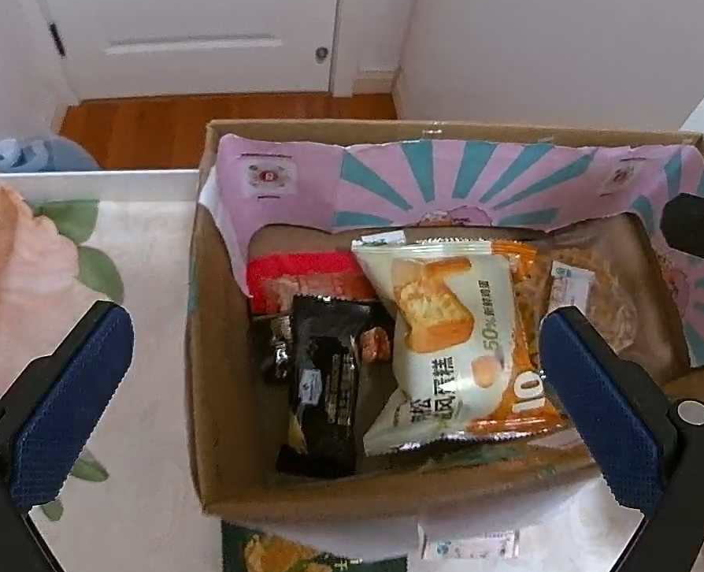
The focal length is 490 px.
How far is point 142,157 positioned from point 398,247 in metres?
1.083

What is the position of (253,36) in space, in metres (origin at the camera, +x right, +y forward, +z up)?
(-0.255, 1.110, 0.632)

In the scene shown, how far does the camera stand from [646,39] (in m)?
0.363

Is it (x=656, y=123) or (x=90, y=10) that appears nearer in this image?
(x=656, y=123)

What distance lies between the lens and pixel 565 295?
0.932 feet

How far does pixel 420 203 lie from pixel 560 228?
119 mm

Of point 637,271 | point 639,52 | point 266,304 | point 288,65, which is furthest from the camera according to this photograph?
point 288,65

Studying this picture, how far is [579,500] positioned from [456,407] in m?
0.132

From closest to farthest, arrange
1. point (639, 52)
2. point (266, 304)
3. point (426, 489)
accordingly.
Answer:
1. point (426, 489)
2. point (266, 304)
3. point (639, 52)

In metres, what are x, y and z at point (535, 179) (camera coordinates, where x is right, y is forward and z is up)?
(0.114, 0.282, 0.062)

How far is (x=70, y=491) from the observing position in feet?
0.804

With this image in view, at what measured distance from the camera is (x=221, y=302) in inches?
8.82

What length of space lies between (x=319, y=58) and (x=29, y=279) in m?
1.115

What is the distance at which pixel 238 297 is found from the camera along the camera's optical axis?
0.263 meters

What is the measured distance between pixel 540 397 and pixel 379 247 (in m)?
0.128

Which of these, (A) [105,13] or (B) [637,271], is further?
(A) [105,13]

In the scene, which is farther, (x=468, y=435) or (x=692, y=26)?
(x=692, y=26)

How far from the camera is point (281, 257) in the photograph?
0.291 m

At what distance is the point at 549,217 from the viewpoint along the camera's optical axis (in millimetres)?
320

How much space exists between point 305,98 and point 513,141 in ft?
3.786

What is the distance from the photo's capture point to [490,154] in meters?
0.257

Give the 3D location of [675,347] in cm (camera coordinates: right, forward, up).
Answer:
(23.8, 30.4, -6.0)

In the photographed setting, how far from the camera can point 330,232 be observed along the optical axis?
1.030ft
